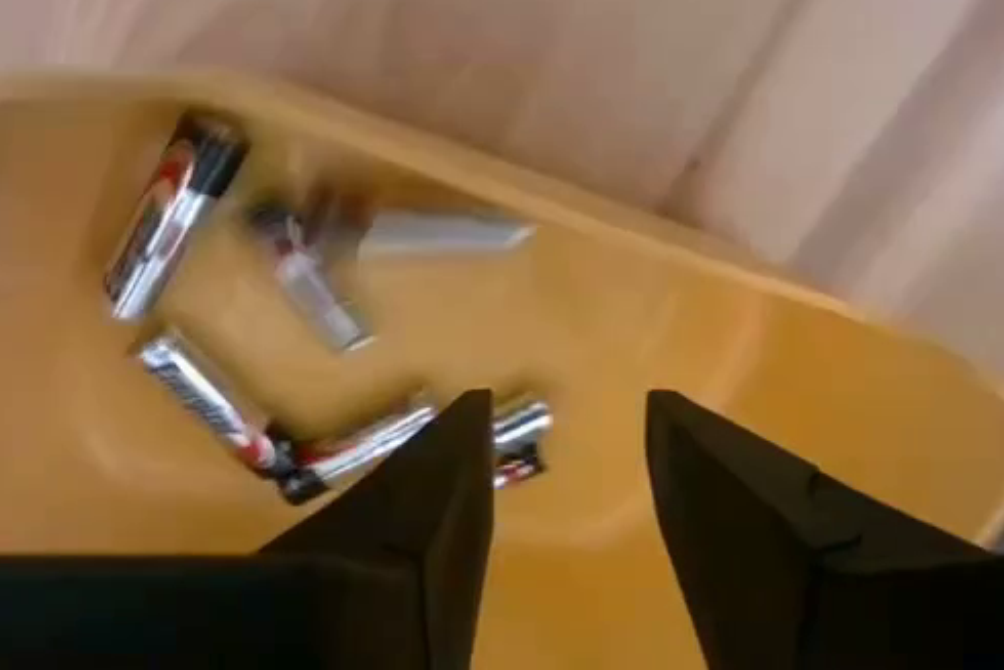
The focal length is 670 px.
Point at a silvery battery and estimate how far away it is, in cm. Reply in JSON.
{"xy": [205, 148], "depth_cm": 14.5}
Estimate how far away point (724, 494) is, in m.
0.078
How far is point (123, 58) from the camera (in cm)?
13.8
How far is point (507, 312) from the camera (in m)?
0.189
